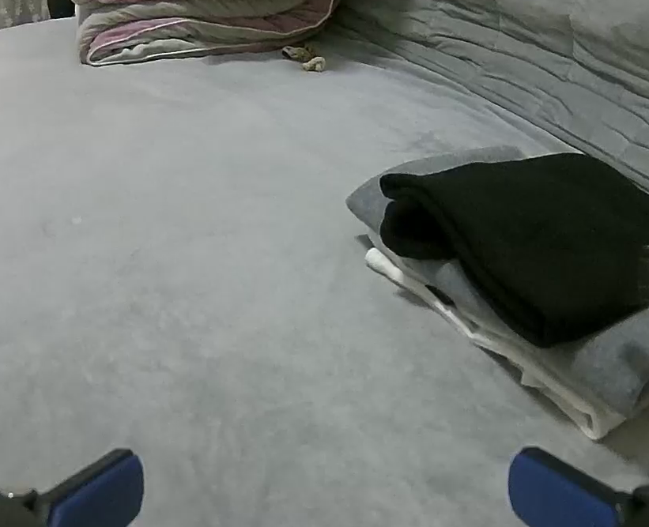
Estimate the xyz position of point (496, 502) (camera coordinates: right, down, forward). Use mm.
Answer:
(84, 116, 262)

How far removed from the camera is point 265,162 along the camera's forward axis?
574 mm

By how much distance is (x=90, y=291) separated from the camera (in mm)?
376

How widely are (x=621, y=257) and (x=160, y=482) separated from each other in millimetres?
288

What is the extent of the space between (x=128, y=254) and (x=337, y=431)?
0.712 ft

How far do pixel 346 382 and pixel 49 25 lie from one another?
127.5 cm

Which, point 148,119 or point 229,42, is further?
point 229,42

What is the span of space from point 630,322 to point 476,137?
0.413m

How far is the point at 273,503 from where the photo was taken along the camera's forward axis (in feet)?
0.828

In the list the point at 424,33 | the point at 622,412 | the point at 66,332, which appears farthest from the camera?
the point at 424,33

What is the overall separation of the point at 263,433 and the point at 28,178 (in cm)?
38.6

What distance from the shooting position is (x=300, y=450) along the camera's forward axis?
0.281 metres

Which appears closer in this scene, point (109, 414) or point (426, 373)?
point (109, 414)

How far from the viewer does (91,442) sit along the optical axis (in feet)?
0.884

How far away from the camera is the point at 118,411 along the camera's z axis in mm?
290

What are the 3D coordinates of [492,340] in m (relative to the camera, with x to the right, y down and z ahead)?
(0.105, 0.047, 0.354)

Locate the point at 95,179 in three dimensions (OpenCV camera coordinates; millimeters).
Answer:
(-215, -82, 522)

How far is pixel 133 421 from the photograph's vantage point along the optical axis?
28.6 cm

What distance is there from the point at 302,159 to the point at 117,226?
0.210 m

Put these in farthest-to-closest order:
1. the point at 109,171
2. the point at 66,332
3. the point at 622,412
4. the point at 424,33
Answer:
the point at 424,33, the point at 109,171, the point at 66,332, the point at 622,412

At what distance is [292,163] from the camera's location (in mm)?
575

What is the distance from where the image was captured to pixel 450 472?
27.7 cm

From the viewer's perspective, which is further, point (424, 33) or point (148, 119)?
point (424, 33)
